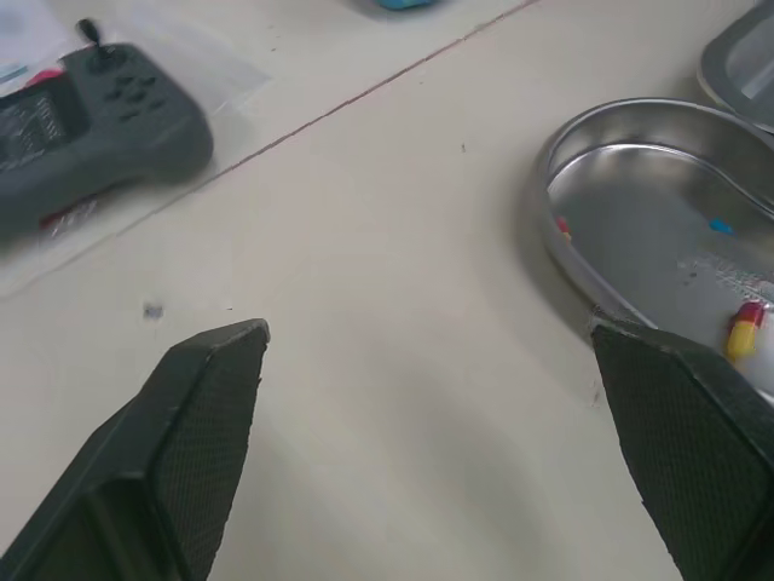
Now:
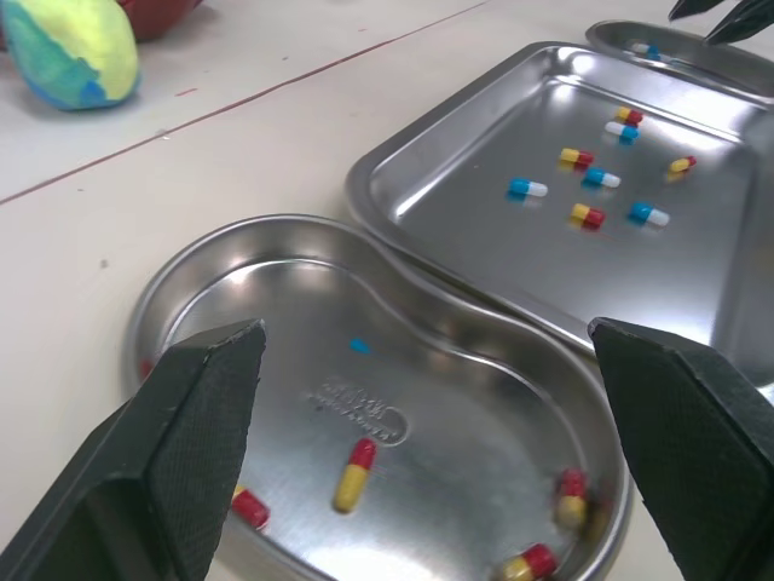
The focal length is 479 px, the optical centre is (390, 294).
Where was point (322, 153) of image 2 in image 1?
[643, 40]
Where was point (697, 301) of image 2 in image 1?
out of view
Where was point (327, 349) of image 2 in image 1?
[688, 226]
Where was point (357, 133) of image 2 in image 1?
[678, 18]
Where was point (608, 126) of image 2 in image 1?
out of view
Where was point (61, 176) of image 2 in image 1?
[407, 68]
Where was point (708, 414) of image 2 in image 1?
on the gripper
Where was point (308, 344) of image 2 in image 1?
[669, 220]
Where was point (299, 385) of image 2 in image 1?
[668, 254]
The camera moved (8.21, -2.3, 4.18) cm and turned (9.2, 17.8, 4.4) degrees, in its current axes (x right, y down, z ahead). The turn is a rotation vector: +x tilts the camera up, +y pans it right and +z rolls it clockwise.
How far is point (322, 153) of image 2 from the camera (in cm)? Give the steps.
Match in image 1: (643, 40)
Lens distortion: small
Without the rotation = (643, 40) rotated by (-9.2, -17.8, -4.4) degrees = (451, 140)
Shift in x = 451 - 322 = 129 px
Pixels from centre = 451 - 390 = 61 px
Depth = (focal length * move right - pixels from centre * move ahead) / shift = (479 * 8.21 - 61 * 4.18) / 129 = (3932.59 - 254.98) / 129 = 3677.61 / 129 = 28.5 cm
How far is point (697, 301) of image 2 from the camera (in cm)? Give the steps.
Match in image 1: out of view, so can't triangulate
Estimated depth: about 22.8 cm
